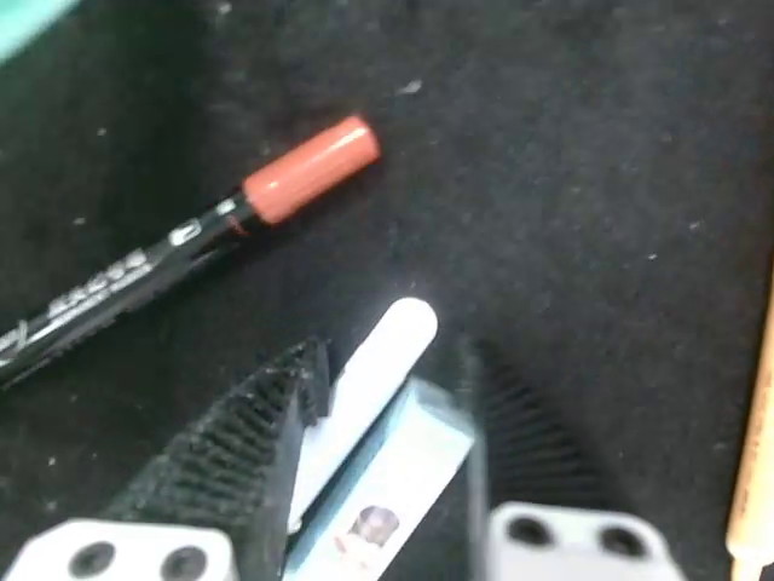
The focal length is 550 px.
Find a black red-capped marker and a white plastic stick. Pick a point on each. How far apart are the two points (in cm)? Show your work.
Black red-capped marker: at (183, 248), depth: about 11.0 cm
White plastic stick: at (405, 331), depth: about 12.0 cm
Difference across the image: about 4.8 cm
Depth difference = 12.0 - 11.0 = 1.0 cm
Distance = sqrt(difference across the image^2 + depth difference^2) = sqrt(4.8^2 + 1.0^2) = 4.9 cm
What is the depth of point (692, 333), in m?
0.124
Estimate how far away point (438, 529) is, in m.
0.140
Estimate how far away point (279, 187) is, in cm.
10.7
